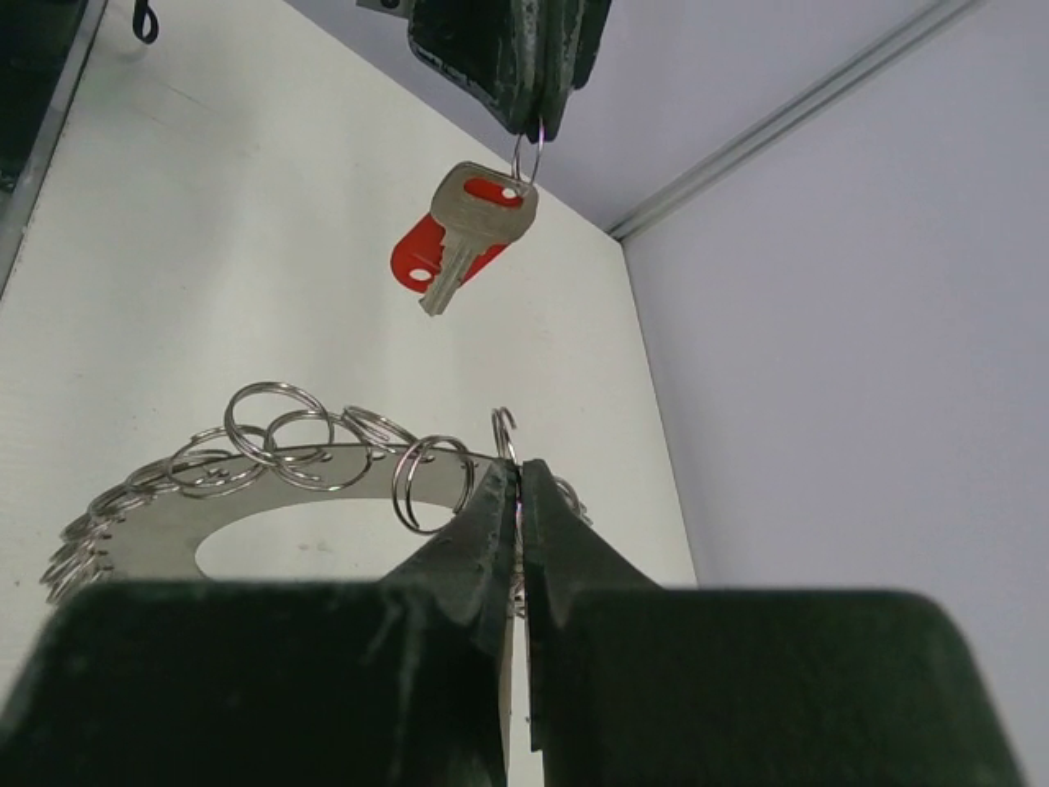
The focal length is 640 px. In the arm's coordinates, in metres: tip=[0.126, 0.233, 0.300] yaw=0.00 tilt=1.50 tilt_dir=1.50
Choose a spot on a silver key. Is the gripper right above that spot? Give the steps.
Silver key: at (466, 236)
Spot straight below the gripper: (117, 658)
Gap right in the picture ≈ -0.026 m (measured in the arm's xy plane; from this camera angle, the point appears right of the landing spot)
Gap up in the picture ≈ 0.055 m
Picture right, in the arm's axes = (cos(yaw), sin(yaw)) = (cos(0.00), sin(0.00)) = (1.000, 0.000)
Picture up, in the arm's axes = (-sin(yaw), cos(yaw)) = (0.000, 1.000)
Move = gap right * picture right + gap up * picture up = -0.026 * (1.000, 0.000) + 0.055 * (0.000, 1.000) = (-0.026, 0.055) m
Target = tip + move = (0.126, 0.233) + (-0.026, 0.055) = (0.100, 0.288) m
Distance to move = sqrt((-0.026)^2 + 0.055^2) = 0.061 m
Lined up (within 0.02 m)? 0.061 >= 0.02, so no
